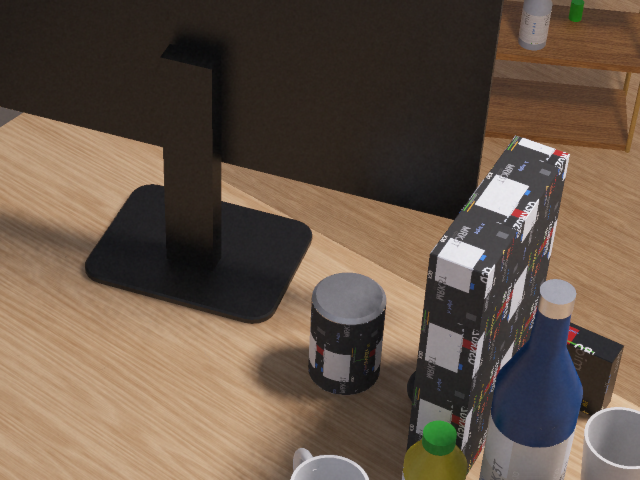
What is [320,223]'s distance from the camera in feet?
10.220

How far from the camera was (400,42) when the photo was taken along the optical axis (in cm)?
147.2

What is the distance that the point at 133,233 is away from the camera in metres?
1.754

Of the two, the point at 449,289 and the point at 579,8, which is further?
the point at 579,8

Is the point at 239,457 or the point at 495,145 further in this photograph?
the point at 495,145

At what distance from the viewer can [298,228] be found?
1771mm

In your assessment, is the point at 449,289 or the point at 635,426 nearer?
the point at 449,289

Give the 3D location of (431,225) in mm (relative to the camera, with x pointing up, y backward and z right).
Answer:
(29, -3124, 222)

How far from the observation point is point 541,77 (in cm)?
351.4

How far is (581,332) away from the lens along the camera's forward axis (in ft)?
5.124

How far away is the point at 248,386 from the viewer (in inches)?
63.08

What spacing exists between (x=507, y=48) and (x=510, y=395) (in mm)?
1956

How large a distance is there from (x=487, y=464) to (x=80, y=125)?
0.583 m

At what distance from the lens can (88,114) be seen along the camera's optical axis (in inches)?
65.44

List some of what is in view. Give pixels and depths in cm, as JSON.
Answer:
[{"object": "can", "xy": [346, 333], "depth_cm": 153.3}, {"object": "monitor", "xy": [257, 109], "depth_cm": 158.1}]

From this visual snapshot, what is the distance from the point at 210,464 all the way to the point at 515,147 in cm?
42.5

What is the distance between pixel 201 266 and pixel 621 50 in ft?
5.702

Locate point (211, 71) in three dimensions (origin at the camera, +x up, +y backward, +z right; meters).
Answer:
(0.165, -1.534, -0.106)
